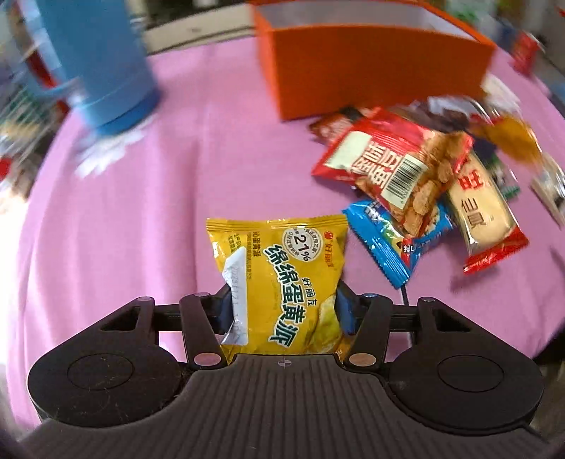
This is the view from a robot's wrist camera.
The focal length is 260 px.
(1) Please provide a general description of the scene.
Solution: A black gripper is positioned around a packaged snack on a cloth-covered table. Several other wrapped snacks lie in a loose pile to the right, with an open box behind them. A blue container with a handle stands at the upper left, and the background is blurred.
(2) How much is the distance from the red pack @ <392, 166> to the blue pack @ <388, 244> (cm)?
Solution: 5.1 centimeters
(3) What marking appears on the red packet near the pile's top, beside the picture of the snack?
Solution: A black-and-white barcode is printed on it.
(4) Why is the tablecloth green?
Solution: It is not green; it is pink.
